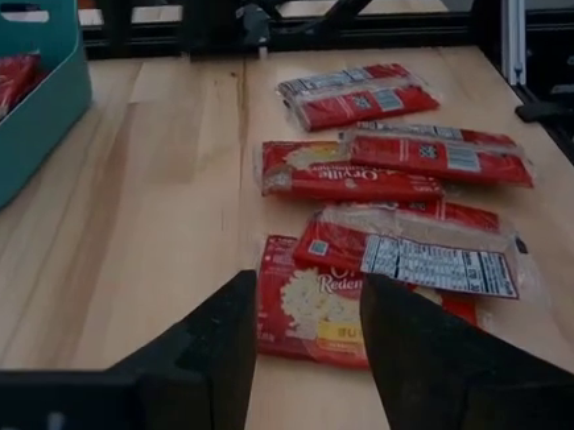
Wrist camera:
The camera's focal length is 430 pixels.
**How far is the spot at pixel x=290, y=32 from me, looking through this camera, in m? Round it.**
0.60 m

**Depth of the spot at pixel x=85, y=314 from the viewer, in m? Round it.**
0.31 m

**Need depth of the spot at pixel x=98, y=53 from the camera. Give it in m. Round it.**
0.59 m

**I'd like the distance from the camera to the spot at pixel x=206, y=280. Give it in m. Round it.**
0.33 m

